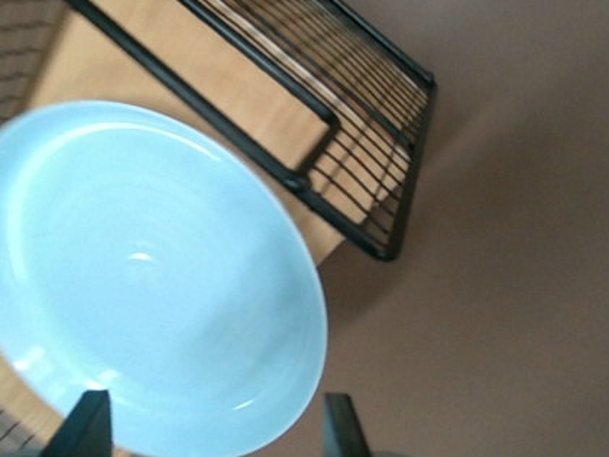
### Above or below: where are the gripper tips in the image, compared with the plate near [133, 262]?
In the image, the gripper tips are below the plate near [133, 262].

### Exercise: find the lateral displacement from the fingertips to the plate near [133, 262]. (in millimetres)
Maybe 48 mm to the left.

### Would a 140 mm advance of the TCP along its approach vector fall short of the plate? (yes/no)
no

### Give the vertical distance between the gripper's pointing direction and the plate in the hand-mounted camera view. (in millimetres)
26 mm up relative to the gripper axis.

